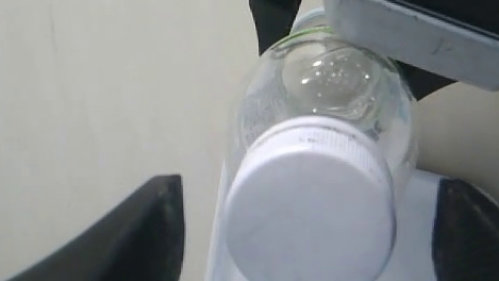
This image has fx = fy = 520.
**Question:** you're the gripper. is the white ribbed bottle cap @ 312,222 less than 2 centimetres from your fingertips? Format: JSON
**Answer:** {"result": true}

